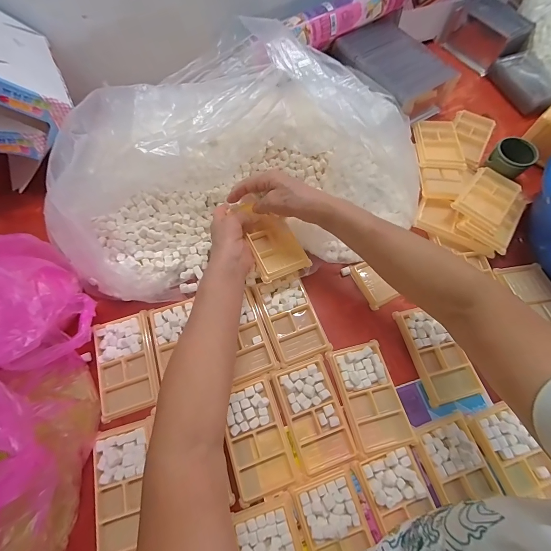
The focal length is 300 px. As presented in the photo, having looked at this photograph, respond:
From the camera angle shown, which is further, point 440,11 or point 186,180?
point 440,11

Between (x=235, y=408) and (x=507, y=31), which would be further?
(x=507, y=31)

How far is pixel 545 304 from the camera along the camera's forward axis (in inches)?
17.97

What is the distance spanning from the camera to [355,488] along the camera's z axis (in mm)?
380

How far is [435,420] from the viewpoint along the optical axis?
409mm

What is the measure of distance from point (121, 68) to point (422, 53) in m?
0.596

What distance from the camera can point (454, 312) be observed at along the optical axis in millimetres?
322

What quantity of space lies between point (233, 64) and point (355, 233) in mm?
291

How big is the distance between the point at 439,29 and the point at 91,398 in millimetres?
1031

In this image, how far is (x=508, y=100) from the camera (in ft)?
2.152

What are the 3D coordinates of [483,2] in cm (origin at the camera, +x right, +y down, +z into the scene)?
(46.6, -61.1, 67.3)

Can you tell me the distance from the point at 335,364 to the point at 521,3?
3.066 ft

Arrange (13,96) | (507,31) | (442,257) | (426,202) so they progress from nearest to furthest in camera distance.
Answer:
(442,257)
(13,96)
(426,202)
(507,31)

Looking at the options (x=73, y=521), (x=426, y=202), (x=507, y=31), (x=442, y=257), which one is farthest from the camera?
(x=507, y=31)

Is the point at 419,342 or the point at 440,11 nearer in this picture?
the point at 419,342

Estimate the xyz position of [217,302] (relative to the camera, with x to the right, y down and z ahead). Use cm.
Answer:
(-6.6, 3.1, 33.9)

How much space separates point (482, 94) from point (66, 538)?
1063 mm

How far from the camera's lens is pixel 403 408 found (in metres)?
0.408

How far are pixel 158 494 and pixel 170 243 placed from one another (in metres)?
0.348

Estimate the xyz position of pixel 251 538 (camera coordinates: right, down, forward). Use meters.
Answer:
(-0.029, 0.309, 0.353)

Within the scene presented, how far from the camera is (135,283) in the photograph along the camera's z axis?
17.54 inches

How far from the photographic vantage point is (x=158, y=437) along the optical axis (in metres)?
0.268

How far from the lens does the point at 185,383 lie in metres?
0.289
